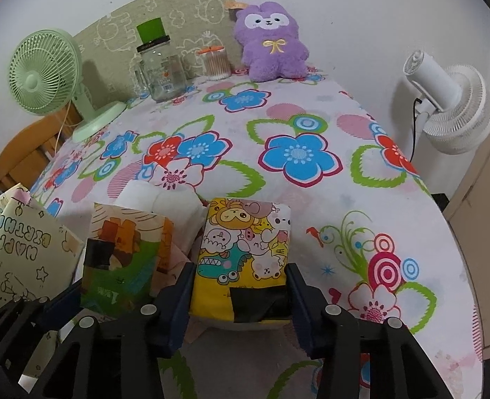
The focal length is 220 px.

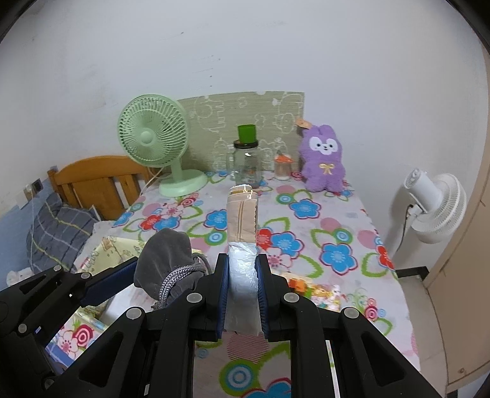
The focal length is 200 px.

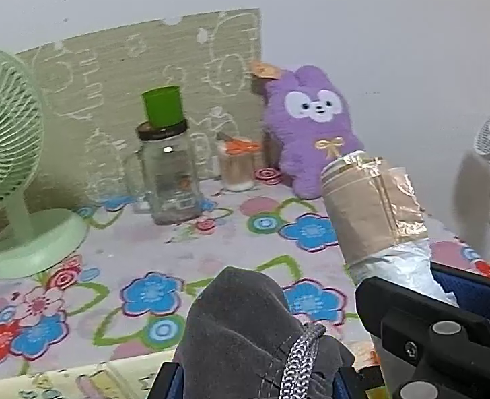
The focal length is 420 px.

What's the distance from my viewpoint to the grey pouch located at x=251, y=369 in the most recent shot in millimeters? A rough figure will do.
108 mm
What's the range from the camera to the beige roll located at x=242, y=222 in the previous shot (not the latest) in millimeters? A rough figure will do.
113 mm
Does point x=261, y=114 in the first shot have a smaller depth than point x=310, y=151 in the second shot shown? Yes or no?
Yes
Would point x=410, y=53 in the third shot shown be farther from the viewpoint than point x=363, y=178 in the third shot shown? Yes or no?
Yes
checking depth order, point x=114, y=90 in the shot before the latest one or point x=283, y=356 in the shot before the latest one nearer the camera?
Point x=283, y=356 in the shot before the latest one
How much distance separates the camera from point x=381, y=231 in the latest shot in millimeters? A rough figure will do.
131 mm
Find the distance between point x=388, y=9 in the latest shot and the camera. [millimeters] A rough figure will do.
667 mm
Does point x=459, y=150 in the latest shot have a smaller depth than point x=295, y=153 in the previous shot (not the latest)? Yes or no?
No
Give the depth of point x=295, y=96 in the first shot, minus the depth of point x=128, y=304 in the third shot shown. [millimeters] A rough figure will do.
-130 mm
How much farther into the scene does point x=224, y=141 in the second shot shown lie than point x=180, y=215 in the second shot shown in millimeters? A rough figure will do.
169 mm
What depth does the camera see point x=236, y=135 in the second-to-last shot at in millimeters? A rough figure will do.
652 mm
